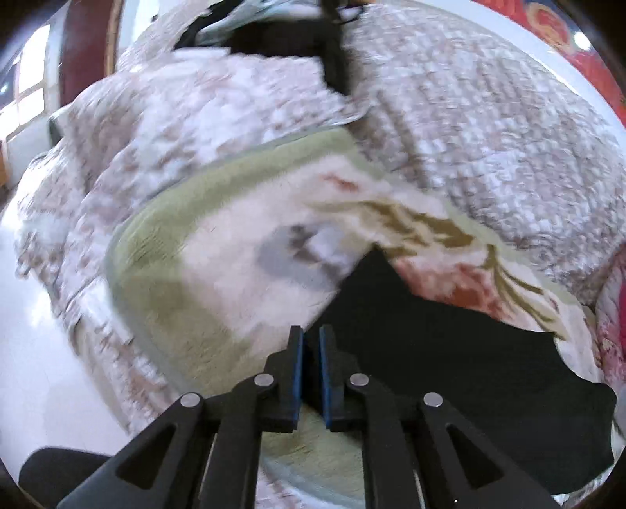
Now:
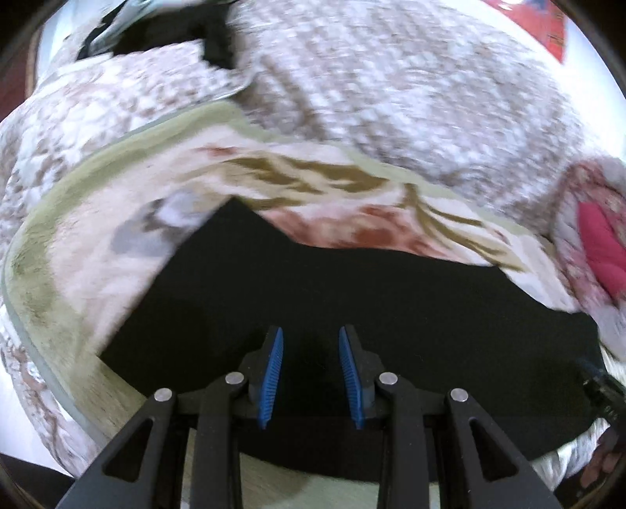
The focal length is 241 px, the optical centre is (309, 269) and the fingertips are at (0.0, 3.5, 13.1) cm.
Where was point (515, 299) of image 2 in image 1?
[554, 365]
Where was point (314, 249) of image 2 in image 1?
[428, 302]
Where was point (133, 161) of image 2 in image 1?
[267, 176]
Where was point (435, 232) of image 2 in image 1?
[506, 295]
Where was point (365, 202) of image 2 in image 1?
[459, 260]
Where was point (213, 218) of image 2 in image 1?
[362, 264]
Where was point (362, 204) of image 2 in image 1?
[457, 261]
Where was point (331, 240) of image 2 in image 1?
[435, 292]
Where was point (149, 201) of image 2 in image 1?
[289, 224]
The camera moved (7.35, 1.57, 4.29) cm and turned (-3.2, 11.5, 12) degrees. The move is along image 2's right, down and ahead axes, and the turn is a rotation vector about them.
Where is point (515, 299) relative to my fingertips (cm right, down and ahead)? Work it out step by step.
In image 1: (554, 365)
Lens distortion: too large to triangulate
Depth by eye ≈ 20.2 cm
Right of the camera ≈ 24.1 cm
Down from the camera ≈ 3.5 cm
Offset = (right, down, depth) - fingertips = (24.1, 3.5, 20.2) - (0.0, 3.5, 13.1) = (24.1, 0.0, 7.1) cm
Between the fingers? no
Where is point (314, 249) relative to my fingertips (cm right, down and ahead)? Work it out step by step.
In image 1: (428, 302)
Lens distortion: too large to triangulate
Depth by eye ≈ 20.2 cm
Right of the camera = (x - centre x) × depth / focal length = (314 - 309) × 20.2 / 241 = 0.4 cm
Down from the camera = (y - centre y) × depth / focal length = (249 - 269) × 20.2 / 241 = -1.7 cm
Offset = (right, down, depth) - fingertips = (0.4, -1.7, 20.2) - (0.0, 3.5, 13.1) = (0.4, -5.2, 7.1) cm
Between the fingers? no
